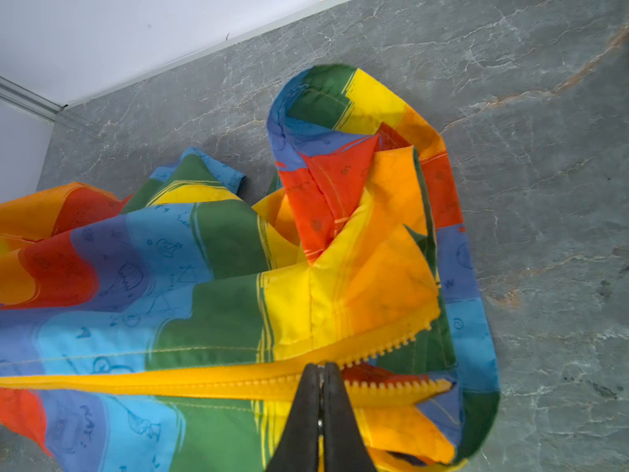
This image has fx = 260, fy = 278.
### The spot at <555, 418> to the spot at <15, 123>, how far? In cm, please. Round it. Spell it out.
ninety-two centimetres

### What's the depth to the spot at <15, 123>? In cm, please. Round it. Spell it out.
fifty-five centimetres

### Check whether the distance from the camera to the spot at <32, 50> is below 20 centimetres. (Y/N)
N

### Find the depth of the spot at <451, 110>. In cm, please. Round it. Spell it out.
twenty-three centimetres

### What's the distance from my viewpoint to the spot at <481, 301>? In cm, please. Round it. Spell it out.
nineteen centimetres

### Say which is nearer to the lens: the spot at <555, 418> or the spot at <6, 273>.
the spot at <555, 418>

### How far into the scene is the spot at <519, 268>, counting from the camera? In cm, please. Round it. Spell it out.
nineteen centimetres

